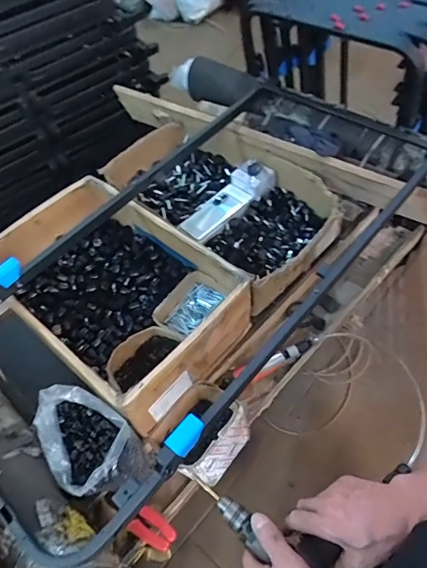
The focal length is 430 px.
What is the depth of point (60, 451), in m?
0.704
